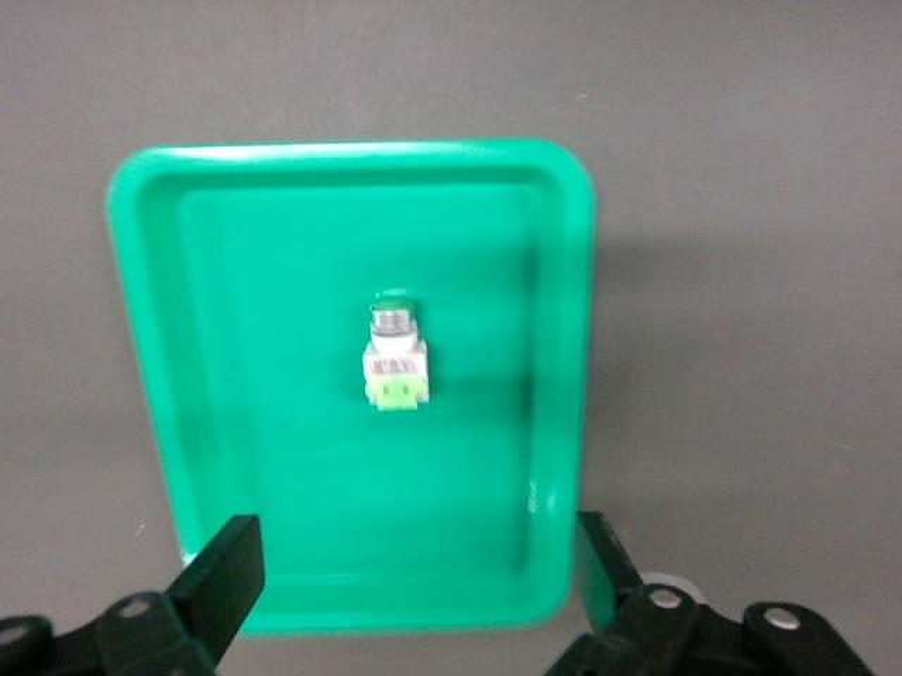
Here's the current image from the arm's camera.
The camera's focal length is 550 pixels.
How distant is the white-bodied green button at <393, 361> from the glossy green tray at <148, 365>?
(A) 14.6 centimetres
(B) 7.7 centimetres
A
